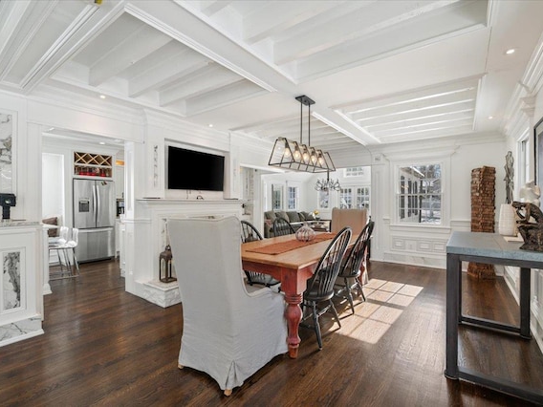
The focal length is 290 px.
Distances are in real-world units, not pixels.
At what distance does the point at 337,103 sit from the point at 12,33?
3.02 m

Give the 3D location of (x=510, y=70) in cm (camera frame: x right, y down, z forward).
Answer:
(221, -123, 271)

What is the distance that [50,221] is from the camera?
5797mm

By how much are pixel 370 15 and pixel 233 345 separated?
99.9 inches

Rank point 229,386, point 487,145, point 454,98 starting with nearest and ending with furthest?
1. point 229,386
2. point 454,98
3. point 487,145

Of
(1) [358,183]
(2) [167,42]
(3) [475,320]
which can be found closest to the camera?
(2) [167,42]

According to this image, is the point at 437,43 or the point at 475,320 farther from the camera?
the point at 475,320

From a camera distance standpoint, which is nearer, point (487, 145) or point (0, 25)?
point (0, 25)

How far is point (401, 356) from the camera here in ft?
8.12

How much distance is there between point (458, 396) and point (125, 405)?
86.3 inches

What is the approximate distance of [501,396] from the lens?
6.50ft

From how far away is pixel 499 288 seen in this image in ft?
14.4

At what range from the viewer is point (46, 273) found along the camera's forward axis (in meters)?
4.33

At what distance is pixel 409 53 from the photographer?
2387mm

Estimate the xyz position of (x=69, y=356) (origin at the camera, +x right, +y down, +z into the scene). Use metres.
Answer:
(-1.71, 1.29, 2.46)

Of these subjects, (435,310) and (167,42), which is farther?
(435,310)

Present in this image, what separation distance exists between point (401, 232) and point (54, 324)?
20.0 ft

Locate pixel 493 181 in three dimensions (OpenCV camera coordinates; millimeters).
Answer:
(3932, -399, 5193)

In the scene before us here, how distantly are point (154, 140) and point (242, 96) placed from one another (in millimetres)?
1519

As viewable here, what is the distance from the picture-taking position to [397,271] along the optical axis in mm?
5536

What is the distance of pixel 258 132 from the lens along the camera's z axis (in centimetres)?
574

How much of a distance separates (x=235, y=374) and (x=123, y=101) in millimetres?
3319

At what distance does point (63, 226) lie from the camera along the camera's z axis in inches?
218
